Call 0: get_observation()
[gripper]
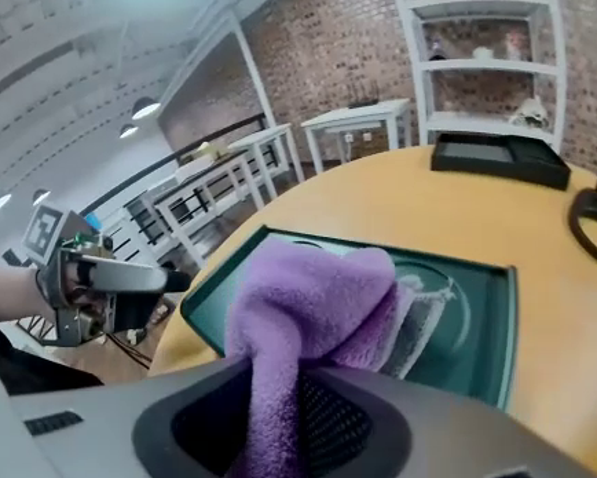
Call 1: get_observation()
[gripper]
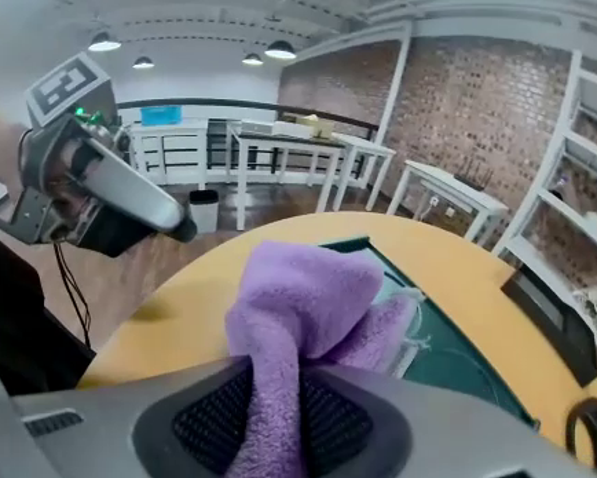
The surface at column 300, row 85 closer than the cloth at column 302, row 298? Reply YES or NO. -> NO
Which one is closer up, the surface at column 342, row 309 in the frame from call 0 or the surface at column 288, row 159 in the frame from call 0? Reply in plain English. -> The surface at column 342, row 309 in the frame from call 0.
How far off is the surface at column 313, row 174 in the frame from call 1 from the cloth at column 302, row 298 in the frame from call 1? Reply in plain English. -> Around 111.6 in.
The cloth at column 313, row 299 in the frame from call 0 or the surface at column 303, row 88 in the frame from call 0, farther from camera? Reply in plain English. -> The surface at column 303, row 88 in the frame from call 0, it's more distant.
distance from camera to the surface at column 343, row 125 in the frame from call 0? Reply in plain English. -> Roughly 63.5 in from the viewpoint.
